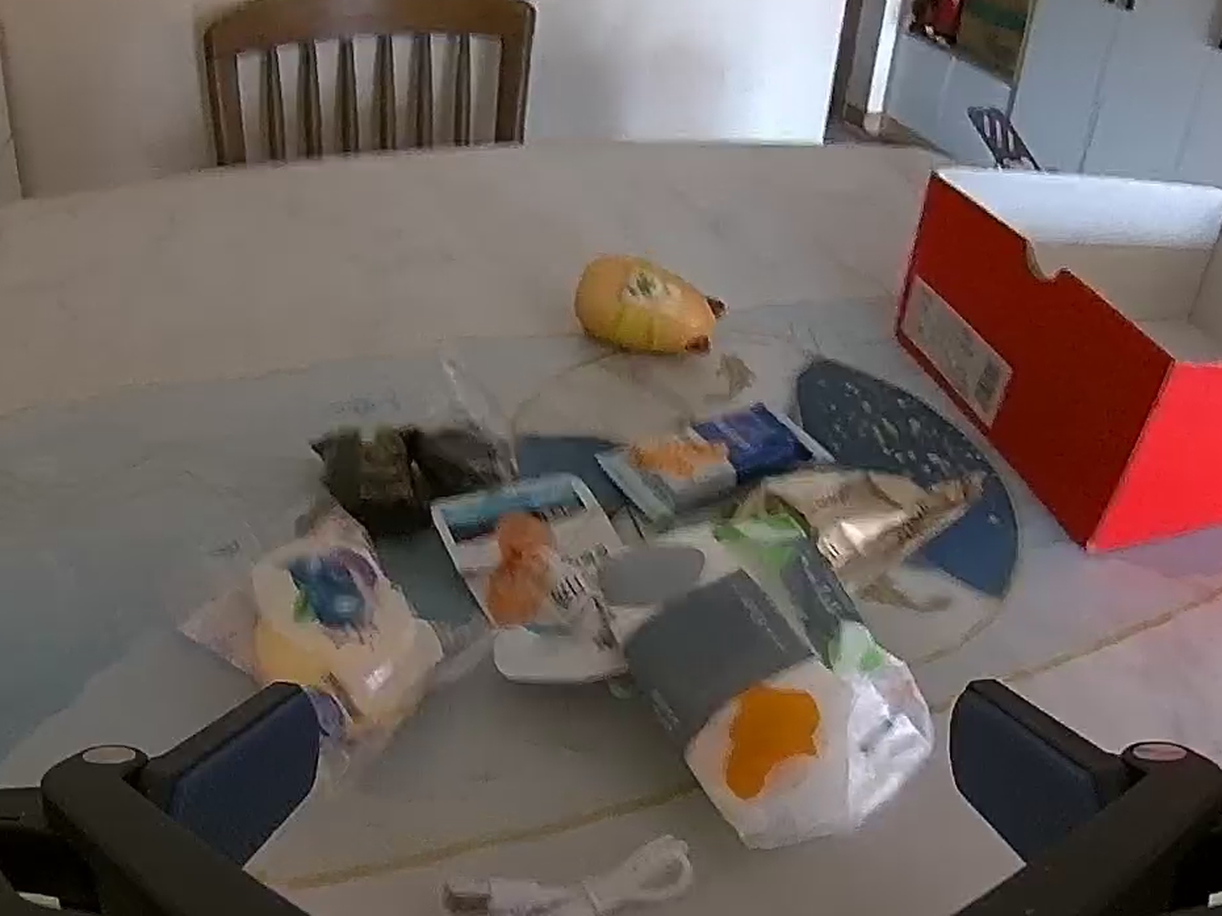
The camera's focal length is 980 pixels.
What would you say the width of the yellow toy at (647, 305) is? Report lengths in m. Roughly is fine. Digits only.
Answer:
0.05
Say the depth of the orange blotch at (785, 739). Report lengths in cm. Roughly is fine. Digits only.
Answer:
28
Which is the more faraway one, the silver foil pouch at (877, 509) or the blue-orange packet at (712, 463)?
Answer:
blue-orange packet
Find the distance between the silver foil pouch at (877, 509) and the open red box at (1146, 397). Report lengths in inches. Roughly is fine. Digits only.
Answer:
5
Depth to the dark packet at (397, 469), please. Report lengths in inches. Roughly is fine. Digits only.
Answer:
16
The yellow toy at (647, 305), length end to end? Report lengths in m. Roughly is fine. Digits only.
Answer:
0.08
